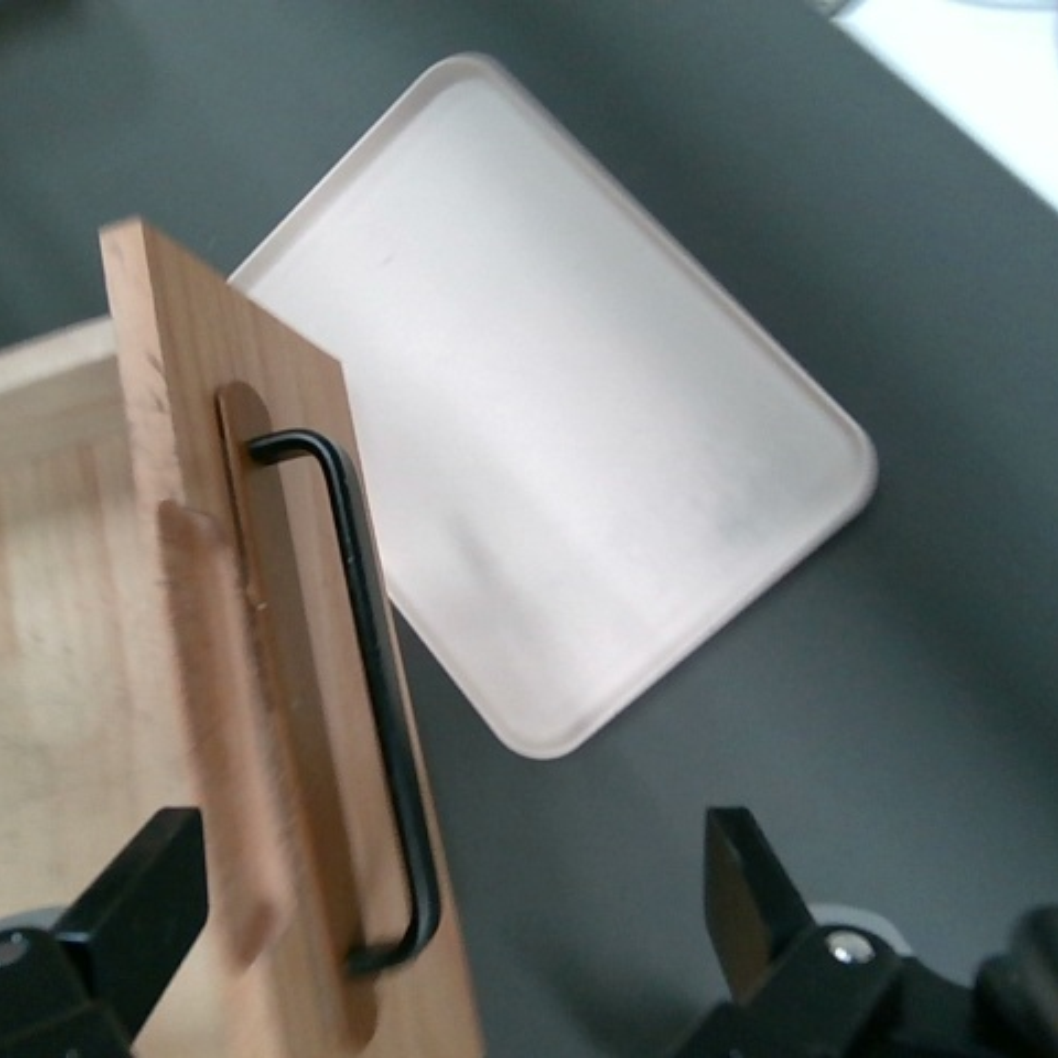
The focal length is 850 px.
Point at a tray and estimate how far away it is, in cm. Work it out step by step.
Position in the image: (556, 397)
Edges: (331, 171), (719, 629)
Apparent size = sqrt((719 - 331)^2 + (629 - 171)^2) = 600 px
Real size ≈ 39.7 cm
Distance = focal length * real size / apparent size = 850 * 39.7 / 600 = 56.2 cm
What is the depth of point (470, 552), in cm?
53.7
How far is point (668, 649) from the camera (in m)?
0.500
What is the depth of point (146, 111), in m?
0.626
